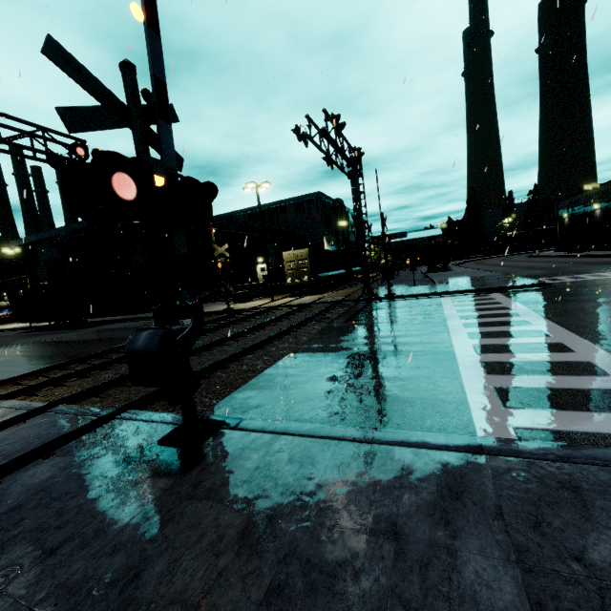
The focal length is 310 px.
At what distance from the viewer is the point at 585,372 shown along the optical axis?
18.1 feet

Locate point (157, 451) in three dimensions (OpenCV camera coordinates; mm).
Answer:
(-2054, 2014, 4227)

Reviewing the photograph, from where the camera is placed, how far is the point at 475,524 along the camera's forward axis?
2.47 metres

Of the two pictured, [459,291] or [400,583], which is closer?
[400,583]

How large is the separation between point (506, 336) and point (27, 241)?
163 ft

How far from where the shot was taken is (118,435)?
4.83 m

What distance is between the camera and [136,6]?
417 centimetres

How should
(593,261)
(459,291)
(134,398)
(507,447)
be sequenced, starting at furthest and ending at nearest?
(593,261) → (459,291) → (134,398) → (507,447)

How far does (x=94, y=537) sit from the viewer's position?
2.85 metres

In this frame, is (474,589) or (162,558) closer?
(474,589)

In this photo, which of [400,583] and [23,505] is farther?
[23,505]

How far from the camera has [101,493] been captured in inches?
137

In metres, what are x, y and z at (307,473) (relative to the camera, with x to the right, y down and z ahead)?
(0.03, 1.84, 3.36)

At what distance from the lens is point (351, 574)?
2199 millimetres

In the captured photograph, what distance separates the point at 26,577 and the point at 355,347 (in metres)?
7.79

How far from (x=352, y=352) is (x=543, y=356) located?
4.33m

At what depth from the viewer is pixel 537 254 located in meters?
49.6

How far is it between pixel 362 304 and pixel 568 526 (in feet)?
54.6

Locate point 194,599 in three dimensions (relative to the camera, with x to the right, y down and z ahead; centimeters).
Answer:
(-79, 208, 217)

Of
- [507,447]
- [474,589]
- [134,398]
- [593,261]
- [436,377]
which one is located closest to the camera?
[474,589]

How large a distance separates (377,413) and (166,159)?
5080 mm

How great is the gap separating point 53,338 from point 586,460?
27960 mm

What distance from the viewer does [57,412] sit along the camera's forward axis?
6172 millimetres
